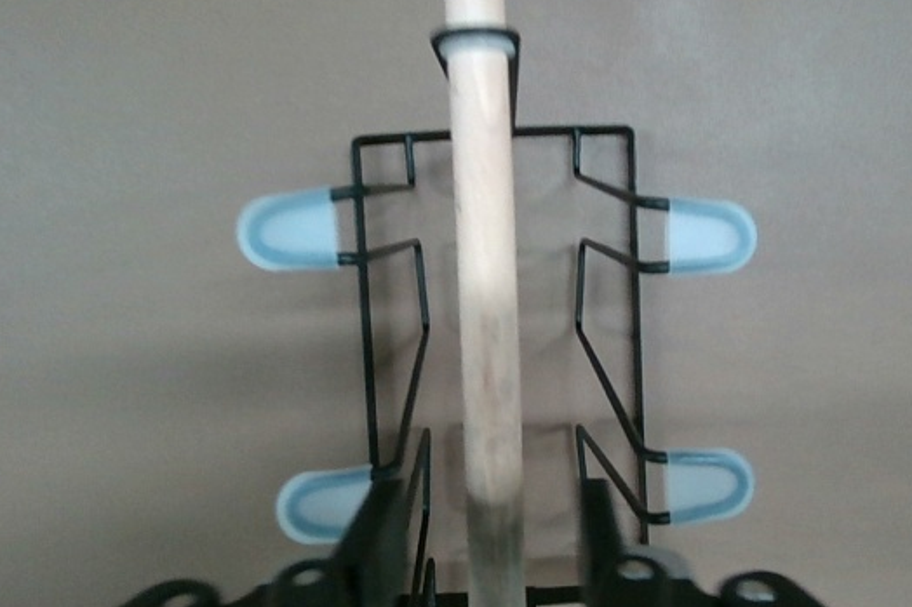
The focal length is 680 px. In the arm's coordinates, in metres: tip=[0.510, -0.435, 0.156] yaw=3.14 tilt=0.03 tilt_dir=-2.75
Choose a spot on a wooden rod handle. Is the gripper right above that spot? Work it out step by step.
Wooden rod handle: at (484, 270)
Spot straight below the gripper: (493, 500)
Error right in the picture ≈ -0.001 m
Error up in the picture ≈ 0.059 m
Picture right, in the arm's axes = (cos(yaw), sin(yaw)) = (cos(3.14), sin(3.14)) = (-1.000, 0.002)
Picture up, in the arm's axes = (-sin(yaw), cos(yaw)) = (-0.002, -1.000)
Move = error right * picture right + error up * picture up = -0.001 * (-1.000, 0.002) + 0.059 * (-0.002, -1.000) = (0.001, -0.059) m
Target = tip + move = (0.510, -0.435) + (0.001, -0.059) = (0.511, -0.494) m
Distance to move = sqrt(0.001^2 + (-0.059)^2) = 0.059 m
Lined up (within 0.02 m)? 0.059 >= 0.02, so no
